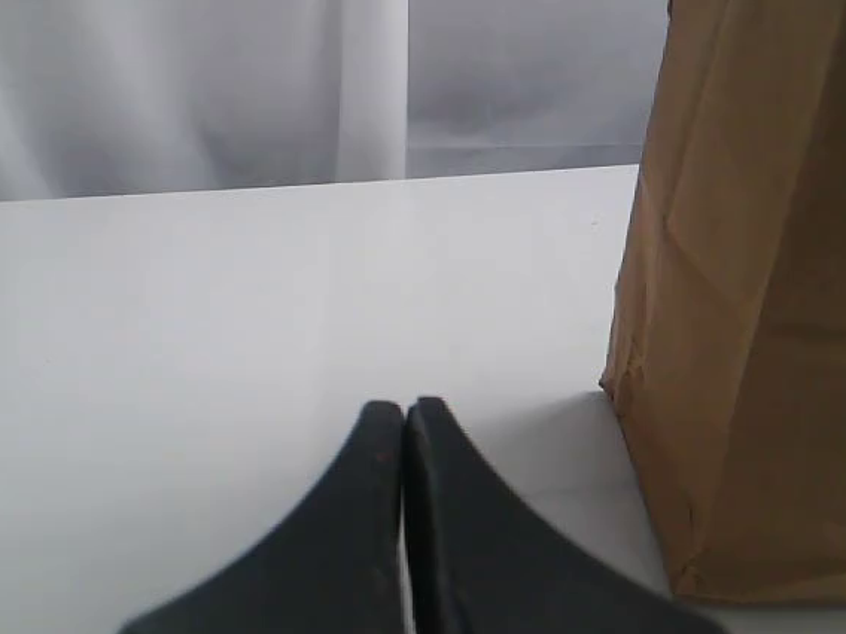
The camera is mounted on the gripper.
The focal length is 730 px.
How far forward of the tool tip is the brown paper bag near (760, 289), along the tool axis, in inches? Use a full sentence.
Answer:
The approach-axis offset between the TCP and the brown paper bag near (760, 289) is 5 inches.
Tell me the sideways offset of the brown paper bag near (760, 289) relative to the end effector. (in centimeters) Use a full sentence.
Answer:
The lateral move that lines the hand up with the brown paper bag near (760, 289) is 11 centimeters to the right.
